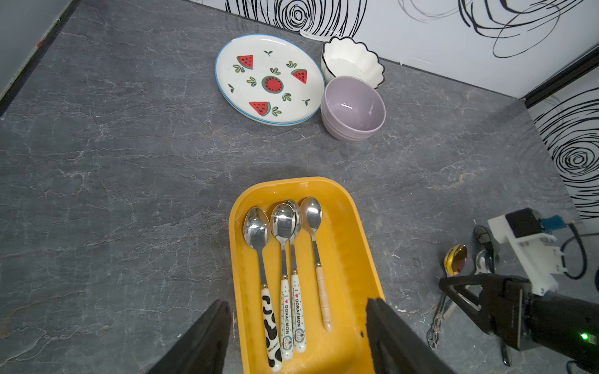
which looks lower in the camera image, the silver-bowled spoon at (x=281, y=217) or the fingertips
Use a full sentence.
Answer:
The fingertips are lower in the camera image.
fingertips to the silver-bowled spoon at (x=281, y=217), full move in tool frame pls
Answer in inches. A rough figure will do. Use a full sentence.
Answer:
In the end effector's own frame, reaching the silver-bowled spoon at (x=281, y=217) takes a move of 1 inch to the left, 3 inches down and 7 inches forward.
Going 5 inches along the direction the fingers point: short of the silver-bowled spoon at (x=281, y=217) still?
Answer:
yes
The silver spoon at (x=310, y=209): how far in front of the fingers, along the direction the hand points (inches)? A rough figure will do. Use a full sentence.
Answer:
In the pointing direction, the distance still to close between the jaws and the silver spoon at (x=310, y=209) is 8 inches.
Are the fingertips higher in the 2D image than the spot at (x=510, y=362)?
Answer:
Yes.
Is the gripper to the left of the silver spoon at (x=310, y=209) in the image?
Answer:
yes
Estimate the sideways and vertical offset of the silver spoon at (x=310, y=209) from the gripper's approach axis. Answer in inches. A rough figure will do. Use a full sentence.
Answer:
The alignment correction needed for the silver spoon at (x=310, y=209) in the gripper's frame is 1 inch right and 3 inches down.
